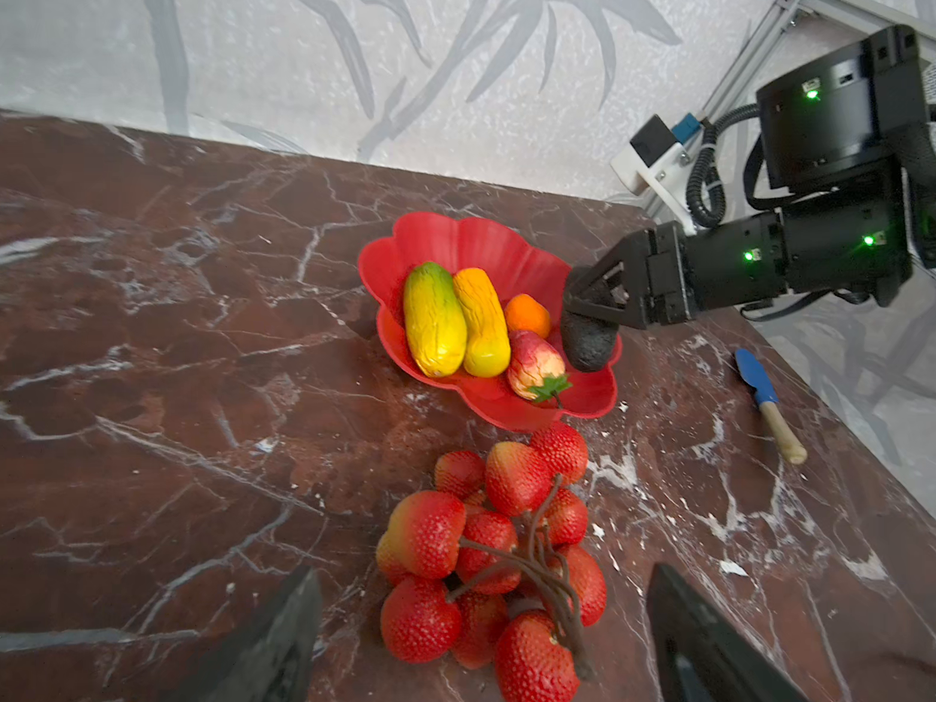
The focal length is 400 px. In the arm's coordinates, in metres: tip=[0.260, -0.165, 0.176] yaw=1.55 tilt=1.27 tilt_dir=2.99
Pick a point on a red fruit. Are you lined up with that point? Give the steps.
Red fruit: pixel (532, 367)
Going straight down, the gripper lands at: (357, 697)
Gap right in the image: about 0.095 m
Gap up in the image: about 0.202 m
Image right, in the arm's axes = (cos(yaw), sin(yaw)) = (cos(1.55), sin(1.55)) = (0.021, 1.000)
Image up, in the arm's axes = (-sin(yaw), cos(yaw)) = (-1.000, 0.021)
Move = gap right * image right + gap up * image up = 0.095 * (0.021, 1.000) + 0.202 * (-1.000, 0.021) = (-0.200, 0.099) m
Goal = tip + move = (0.260, -0.165) + (-0.200, 0.099) = (0.060, -0.066) m
Distance to move = sqrt((-0.200)^2 + 0.099^2) = 0.223 m
Lined up (within 0.02 m)? 0.223 >= 0.02, so no
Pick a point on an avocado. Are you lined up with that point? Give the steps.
Avocado: pixel (590, 342)
Going straight down, the gripper lands at: (357, 697)
Gap right in the image: about 0.142 m
Gap up in the image: about 0.224 m
Image right, in the arm's axes = (cos(yaw), sin(yaw)) = (cos(1.55), sin(1.55)) = (0.021, 1.000)
Image up, in the arm's axes = (-sin(yaw), cos(yaw)) = (-1.000, 0.021)
Move = gap right * image right + gap up * image up = 0.142 * (0.021, 1.000) + 0.224 * (-1.000, 0.021) = (-0.221, 0.147) m
Goal = tip + move = (0.260, -0.165) + (-0.221, 0.147) = (0.039, -0.018) m
Distance to move = sqrt((-0.221)^2 + 0.147^2) = 0.265 m
Lined up (within 0.02 m)? 0.265 >= 0.02, so no
